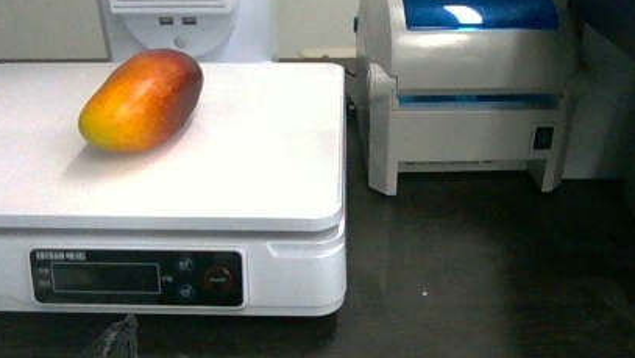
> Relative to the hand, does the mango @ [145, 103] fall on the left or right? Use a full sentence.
In this image, the mango @ [145, 103] sits on the gripper's left.
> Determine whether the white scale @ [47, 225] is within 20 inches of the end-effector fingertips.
yes
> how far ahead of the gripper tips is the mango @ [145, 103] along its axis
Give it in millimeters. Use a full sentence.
Along the tool axis, the mango @ [145, 103] sits beyond the tool tip by 315 millimeters.
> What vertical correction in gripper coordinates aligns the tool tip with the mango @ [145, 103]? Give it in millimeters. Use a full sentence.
The up/down move of the end effector in its own frame that lines it up with the mango @ [145, 103] is 88 millimeters down.
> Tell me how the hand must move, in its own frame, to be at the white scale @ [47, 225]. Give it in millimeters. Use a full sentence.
In the end effector's own frame, reaching the white scale @ [47, 225] takes a move of 181 millimeters left, 134 millimeters down and 236 millimeters forward.
